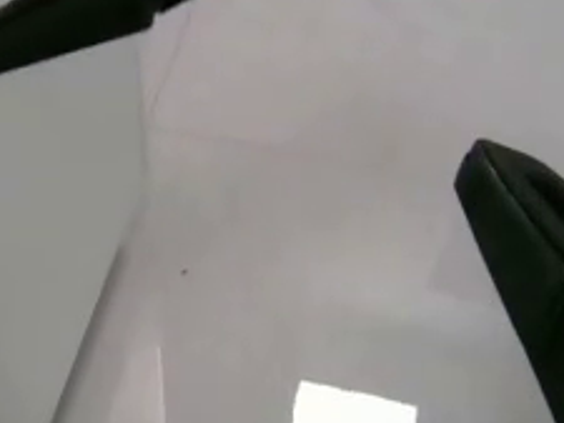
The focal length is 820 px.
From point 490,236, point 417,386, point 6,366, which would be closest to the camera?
point 490,236

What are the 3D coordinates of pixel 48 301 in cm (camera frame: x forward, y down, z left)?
(63.5, 7.2, 18.6)

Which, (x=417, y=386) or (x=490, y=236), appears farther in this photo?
(x=417, y=386)

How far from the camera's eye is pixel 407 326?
0.922 metres

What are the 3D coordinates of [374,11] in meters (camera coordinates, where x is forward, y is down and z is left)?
(1.192, -0.276, -0.118)

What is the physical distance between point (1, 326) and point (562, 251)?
1.590 feet

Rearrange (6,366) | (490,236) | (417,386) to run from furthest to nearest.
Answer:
(417,386)
(6,366)
(490,236)

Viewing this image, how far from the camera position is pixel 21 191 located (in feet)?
1.757

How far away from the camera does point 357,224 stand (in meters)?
0.974

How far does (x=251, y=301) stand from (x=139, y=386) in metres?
0.157

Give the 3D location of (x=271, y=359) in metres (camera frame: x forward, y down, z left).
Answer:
(0.880, 0.155, 0.015)

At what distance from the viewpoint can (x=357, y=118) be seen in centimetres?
106.6

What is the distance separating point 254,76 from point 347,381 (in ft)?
1.454

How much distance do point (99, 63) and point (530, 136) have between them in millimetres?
587

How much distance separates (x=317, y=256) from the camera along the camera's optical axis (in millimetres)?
946

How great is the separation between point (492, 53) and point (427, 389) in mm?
447

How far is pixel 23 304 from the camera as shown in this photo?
0.577 metres

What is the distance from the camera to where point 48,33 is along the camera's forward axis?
0.815 feet

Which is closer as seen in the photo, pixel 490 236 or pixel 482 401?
pixel 490 236

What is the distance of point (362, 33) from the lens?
46.01 inches

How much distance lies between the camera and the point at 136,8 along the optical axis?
0.838ft

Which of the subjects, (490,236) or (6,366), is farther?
(6,366)

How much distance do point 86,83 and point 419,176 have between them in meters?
0.493
